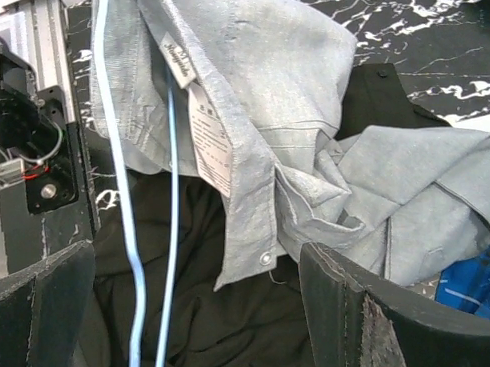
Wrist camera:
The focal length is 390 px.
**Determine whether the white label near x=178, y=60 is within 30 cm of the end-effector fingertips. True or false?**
true

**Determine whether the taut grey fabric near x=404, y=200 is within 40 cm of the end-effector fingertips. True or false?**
true

